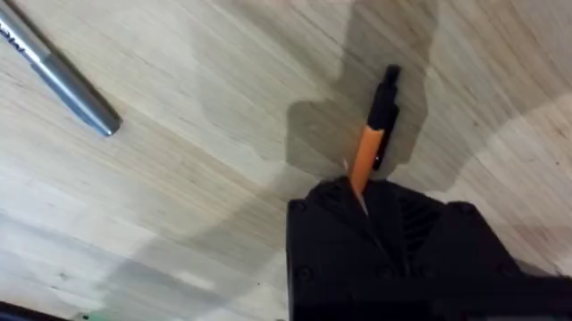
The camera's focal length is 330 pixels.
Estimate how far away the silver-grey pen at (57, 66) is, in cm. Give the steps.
Physical span ~ 1.5 cm
Edge pixels: (43, 80), (66, 58)
Span in the image = sqrt((66 - 43)**2 + (80 - 58)**2) = 32 px
Distance from the camera = focal length * physical span / span in the image = 330 * 1.5 / 32 = 15.5 cm
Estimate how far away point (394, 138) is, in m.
0.184
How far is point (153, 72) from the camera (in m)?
0.159
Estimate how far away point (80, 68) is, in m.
0.157
